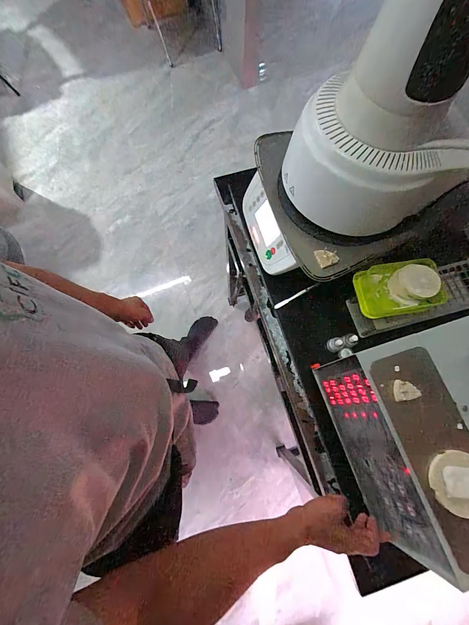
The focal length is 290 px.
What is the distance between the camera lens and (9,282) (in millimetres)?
254

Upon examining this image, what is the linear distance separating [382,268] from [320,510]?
18.29 inches

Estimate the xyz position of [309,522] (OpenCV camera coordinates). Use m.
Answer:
(0.112, 0.315, 0.433)

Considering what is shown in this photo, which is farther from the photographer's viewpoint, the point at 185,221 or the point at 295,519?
the point at 185,221

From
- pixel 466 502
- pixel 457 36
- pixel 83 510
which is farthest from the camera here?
pixel 466 502

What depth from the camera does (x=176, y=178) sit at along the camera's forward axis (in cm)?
173.3

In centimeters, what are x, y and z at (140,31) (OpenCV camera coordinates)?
(-65.4, -196.3, 201.1)

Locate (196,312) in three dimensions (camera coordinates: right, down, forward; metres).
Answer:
(-0.193, 0.001, 1.455)

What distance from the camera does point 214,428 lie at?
128.9 cm

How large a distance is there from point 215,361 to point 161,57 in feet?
6.968

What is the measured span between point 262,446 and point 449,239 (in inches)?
41.95

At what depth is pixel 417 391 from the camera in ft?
1.367

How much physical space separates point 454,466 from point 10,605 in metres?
0.483

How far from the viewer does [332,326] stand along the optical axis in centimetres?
69.9

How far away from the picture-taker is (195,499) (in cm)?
122.9

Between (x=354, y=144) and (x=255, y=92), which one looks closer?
(x=354, y=144)

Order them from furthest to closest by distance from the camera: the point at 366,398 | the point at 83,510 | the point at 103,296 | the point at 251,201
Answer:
the point at 251,201 → the point at 103,296 → the point at 366,398 → the point at 83,510

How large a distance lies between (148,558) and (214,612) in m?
0.098

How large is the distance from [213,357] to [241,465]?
0.496 metres

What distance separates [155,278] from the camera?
1513 mm

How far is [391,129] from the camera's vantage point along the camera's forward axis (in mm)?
416

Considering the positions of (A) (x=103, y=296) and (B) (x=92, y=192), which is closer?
(A) (x=103, y=296)

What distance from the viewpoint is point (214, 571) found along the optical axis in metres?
0.371
